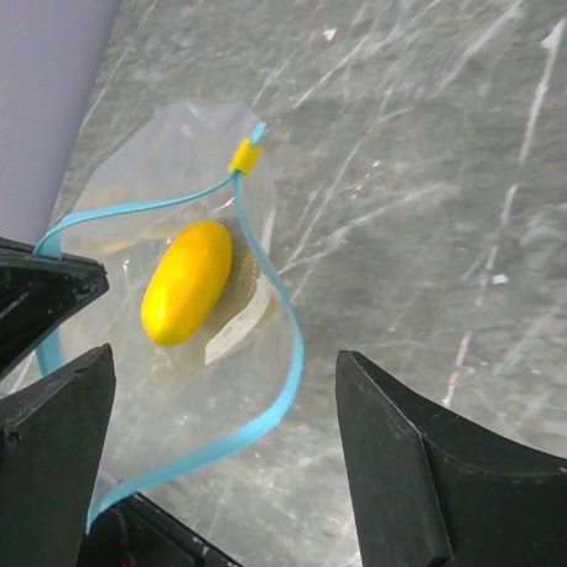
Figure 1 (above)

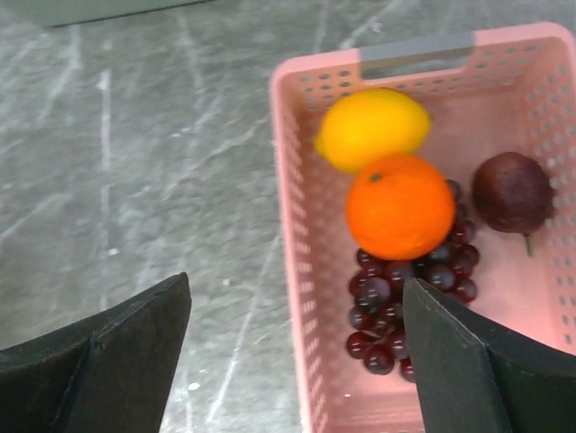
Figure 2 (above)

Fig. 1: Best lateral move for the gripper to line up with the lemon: left.
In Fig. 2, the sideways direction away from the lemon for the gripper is left.
